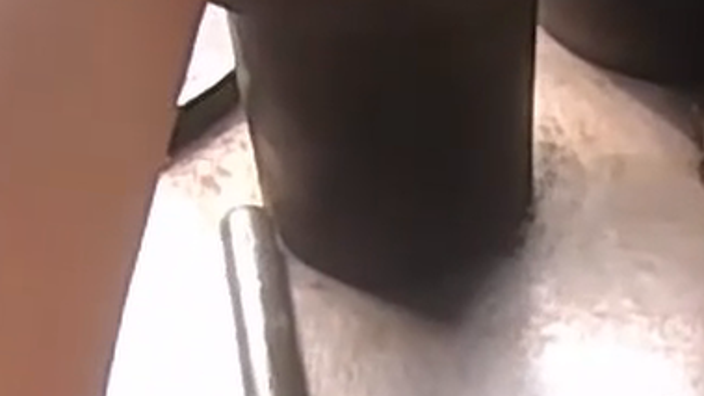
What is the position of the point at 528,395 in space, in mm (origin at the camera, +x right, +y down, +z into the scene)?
(66, 74, 504)

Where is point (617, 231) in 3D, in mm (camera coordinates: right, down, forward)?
(110, 14, 552)

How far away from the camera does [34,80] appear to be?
10.12 inches

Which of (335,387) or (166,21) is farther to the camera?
(335,387)

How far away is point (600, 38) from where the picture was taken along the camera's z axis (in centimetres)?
61.1

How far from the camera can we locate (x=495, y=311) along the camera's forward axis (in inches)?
20.84

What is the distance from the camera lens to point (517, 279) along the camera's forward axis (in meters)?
0.54

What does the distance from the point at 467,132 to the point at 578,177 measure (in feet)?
0.40

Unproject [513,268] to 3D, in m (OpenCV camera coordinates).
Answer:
(0.065, 0.029, 0.543)

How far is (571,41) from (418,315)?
0.17m

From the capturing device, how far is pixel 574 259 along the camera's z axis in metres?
0.54

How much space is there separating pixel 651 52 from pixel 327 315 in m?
0.19

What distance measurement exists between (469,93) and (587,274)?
12.2 cm

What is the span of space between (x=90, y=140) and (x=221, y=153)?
0.33 metres

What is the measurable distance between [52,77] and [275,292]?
0.27 metres

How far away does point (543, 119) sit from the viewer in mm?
595

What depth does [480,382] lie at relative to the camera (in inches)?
20.07

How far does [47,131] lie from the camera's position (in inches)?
10.16

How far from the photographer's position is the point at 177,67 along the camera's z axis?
312mm
